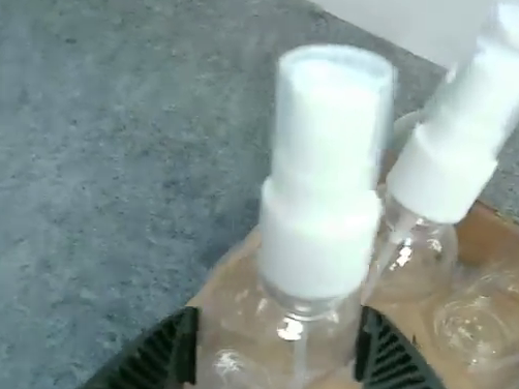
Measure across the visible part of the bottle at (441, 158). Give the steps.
True size ~ 2.3 cm
Endpoints: (405, 143), (489, 179)
Size in the image = sqrt((489 - 405)**2 + (179 - 143)**2) = 91 px
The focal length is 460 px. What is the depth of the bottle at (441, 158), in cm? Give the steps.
Distance from the camera = focal length * true size / size in the image = 460 * 2.3 / 91 = 11.6 cm
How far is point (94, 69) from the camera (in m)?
0.29
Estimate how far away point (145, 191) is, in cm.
24.9
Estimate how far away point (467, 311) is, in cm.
22.9
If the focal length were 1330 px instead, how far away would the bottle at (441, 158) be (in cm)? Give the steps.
Distance from the camera = focal length * true size / size in the image = 1330 * 2.3 / 91 = 33.6 cm
